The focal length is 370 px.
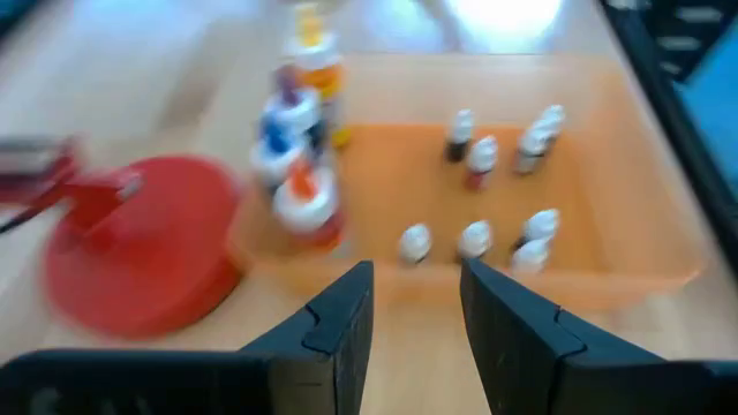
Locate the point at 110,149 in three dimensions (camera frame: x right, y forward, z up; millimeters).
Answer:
(-244, 343, 58)

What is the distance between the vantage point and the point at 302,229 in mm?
188

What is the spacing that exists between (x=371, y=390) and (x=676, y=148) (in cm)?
32.0

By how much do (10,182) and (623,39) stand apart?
1.745 feet

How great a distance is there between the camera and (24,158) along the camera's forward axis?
0.20m

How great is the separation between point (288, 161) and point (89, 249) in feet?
0.54

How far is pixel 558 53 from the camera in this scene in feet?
1.29

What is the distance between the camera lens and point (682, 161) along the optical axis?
1.012 feet

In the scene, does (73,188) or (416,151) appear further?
(416,151)

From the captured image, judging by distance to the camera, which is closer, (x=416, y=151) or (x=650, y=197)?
(x=650, y=197)

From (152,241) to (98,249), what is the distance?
0.03m

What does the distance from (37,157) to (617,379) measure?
0.892 feet

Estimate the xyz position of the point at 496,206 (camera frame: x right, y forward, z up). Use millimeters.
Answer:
(97, 291, 3)

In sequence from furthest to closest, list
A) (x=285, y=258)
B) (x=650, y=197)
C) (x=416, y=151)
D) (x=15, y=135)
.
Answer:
(x=15, y=135)
(x=416, y=151)
(x=650, y=197)
(x=285, y=258)

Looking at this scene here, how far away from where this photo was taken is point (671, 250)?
212 millimetres

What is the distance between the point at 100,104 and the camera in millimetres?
379

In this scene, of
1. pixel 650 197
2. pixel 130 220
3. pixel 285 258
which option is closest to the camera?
pixel 285 258

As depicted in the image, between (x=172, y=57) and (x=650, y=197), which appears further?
(x=172, y=57)

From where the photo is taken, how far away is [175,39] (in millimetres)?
437

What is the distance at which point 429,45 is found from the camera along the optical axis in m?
0.41

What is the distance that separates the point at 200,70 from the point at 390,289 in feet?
1.06

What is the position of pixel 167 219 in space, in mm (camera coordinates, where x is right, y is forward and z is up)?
(-147, 267, -6)

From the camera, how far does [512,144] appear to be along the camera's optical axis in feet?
1.07
